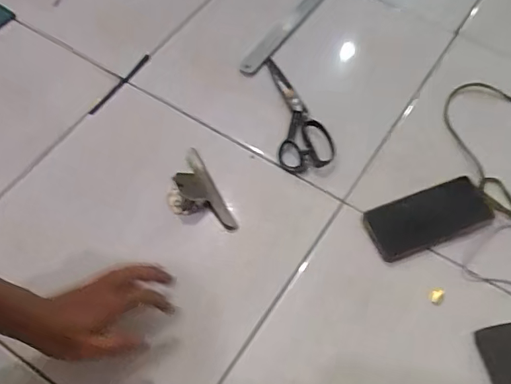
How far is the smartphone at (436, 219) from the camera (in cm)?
62.9
